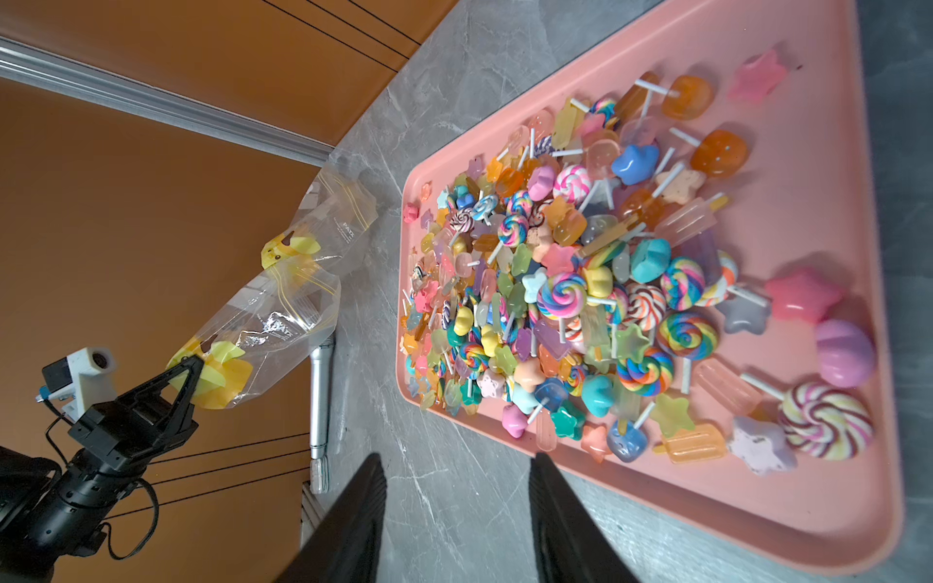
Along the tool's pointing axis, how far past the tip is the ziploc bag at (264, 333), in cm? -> 27.7 cm
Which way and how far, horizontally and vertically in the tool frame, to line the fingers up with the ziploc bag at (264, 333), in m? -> left 0.244 m; down 0.146 m
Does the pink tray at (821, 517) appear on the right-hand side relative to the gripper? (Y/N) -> Y
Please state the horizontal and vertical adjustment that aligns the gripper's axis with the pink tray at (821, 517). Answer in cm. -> right 15.3 cm; down 5.6 cm
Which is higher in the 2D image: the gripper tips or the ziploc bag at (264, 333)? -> the ziploc bag at (264, 333)
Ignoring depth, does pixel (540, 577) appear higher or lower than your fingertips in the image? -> lower
